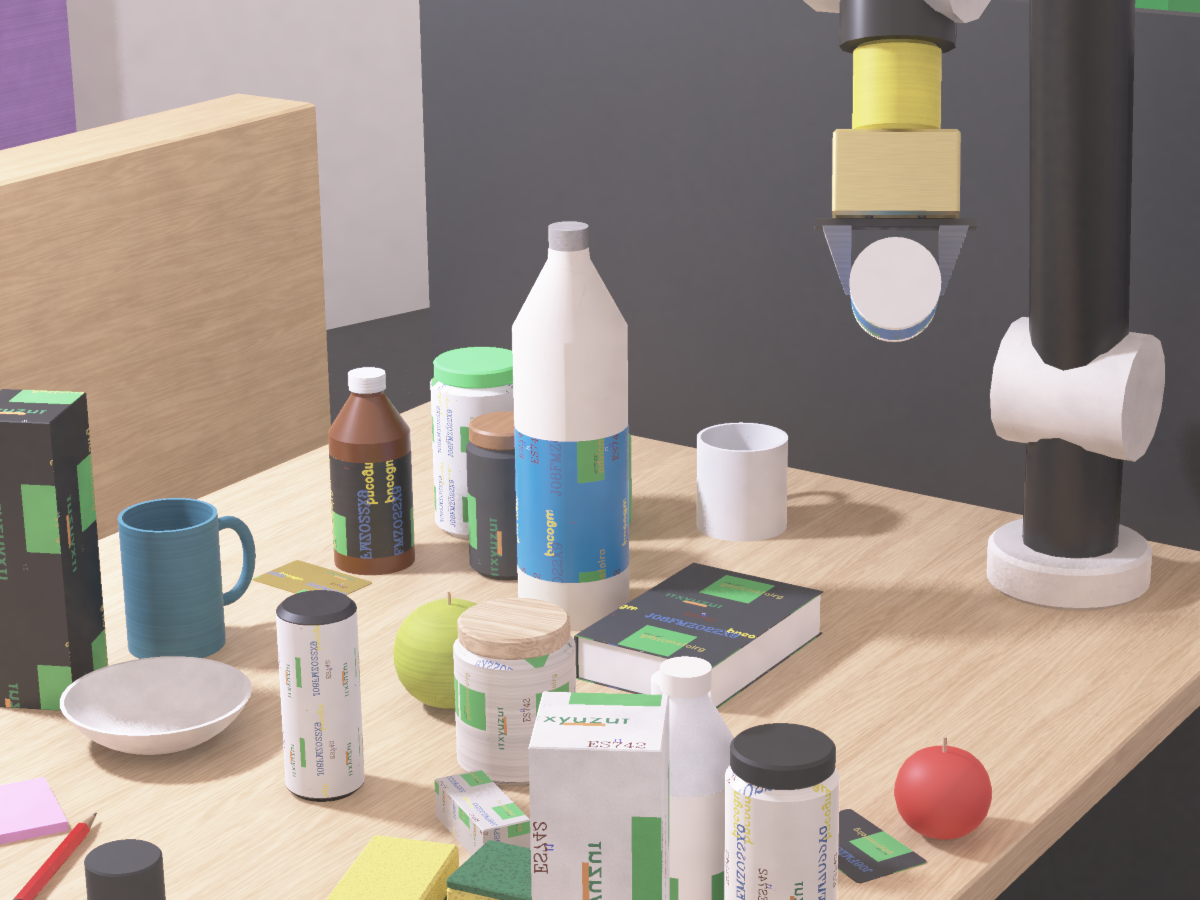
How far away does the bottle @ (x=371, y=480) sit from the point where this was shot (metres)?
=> Approximately 2.02 m.
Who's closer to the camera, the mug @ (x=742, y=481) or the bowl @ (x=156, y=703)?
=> The bowl.
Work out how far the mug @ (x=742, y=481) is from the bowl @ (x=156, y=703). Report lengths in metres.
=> Approximately 0.55 m.
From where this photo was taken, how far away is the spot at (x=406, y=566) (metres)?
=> Approximately 2.06 m.
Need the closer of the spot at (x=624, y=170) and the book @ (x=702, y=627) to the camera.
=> The book @ (x=702, y=627).
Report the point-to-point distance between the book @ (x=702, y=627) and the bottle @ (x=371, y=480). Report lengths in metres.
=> Approximately 0.33 m.
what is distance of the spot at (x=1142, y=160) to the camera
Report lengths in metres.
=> Approximately 2.01 m.
